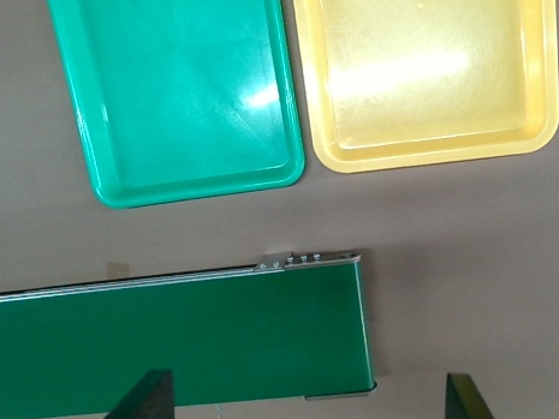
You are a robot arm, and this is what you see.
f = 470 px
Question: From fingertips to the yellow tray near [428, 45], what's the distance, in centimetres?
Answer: 43.6

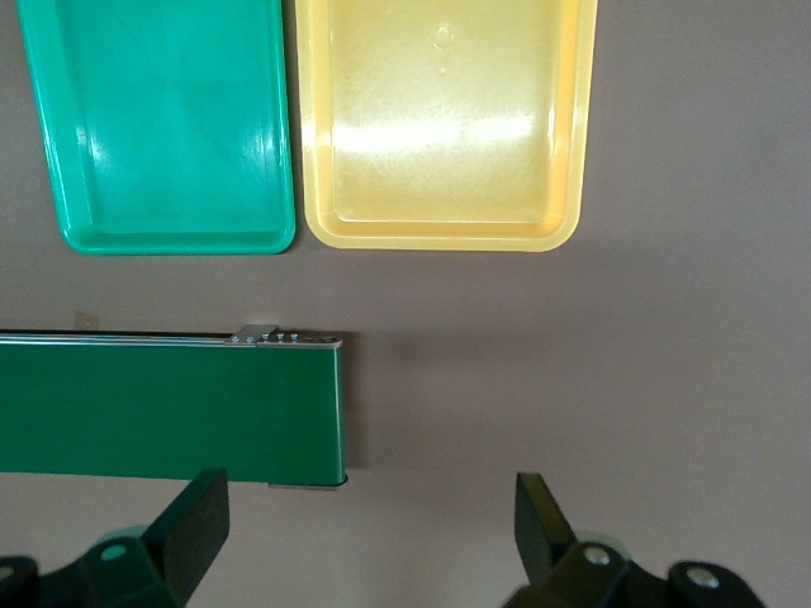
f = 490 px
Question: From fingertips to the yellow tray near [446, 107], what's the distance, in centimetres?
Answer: 40.2

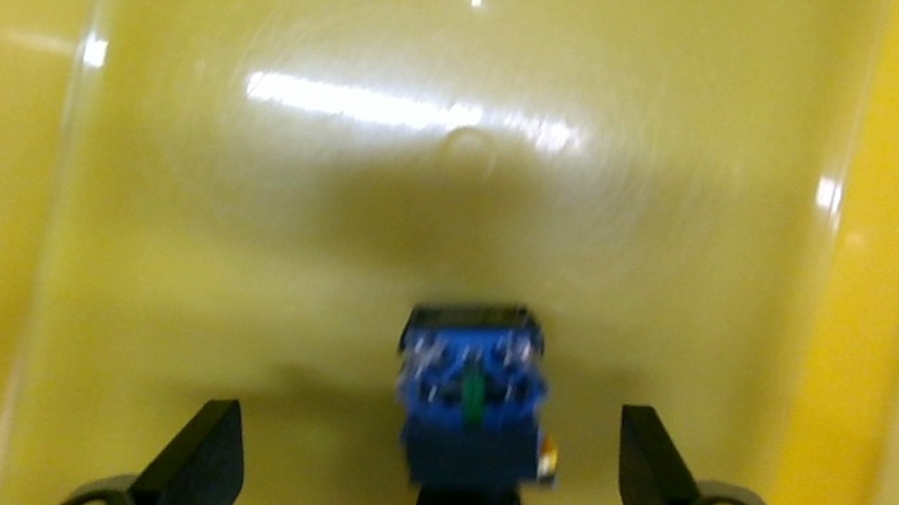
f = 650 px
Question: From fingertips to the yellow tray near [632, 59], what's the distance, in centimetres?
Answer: 11.1

